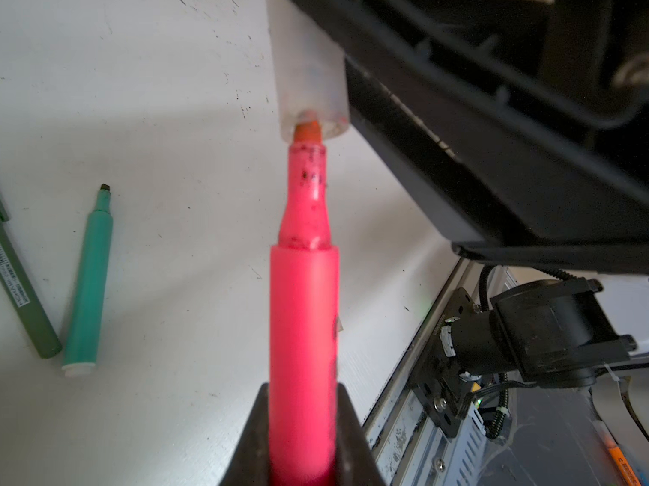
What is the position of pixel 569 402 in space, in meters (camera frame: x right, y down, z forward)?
(0.398, 0.245, 0.508)

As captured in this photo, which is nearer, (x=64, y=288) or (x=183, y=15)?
(x=64, y=288)

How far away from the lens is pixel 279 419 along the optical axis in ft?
0.199

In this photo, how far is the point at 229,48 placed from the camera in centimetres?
36.0

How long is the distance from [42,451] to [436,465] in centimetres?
30.5

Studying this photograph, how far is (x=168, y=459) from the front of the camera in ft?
0.545

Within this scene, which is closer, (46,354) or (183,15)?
(46,354)

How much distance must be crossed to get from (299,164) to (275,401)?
4.8 centimetres

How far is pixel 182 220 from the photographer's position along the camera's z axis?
0.749 ft

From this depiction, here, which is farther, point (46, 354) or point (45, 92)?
point (45, 92)

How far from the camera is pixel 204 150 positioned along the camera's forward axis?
27.1 cm

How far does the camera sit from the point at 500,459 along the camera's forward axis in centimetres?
34.5

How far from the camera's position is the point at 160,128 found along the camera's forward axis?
0.820ft

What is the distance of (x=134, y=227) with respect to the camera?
20.3 centimetres

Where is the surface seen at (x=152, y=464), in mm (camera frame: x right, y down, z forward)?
(-100, 120, 161)

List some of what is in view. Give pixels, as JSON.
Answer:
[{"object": "clear pen cap", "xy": [306, 70]}, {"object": "pink-red marker", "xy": [304, 309]}]

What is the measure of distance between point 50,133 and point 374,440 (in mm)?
347

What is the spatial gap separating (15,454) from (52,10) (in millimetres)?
322
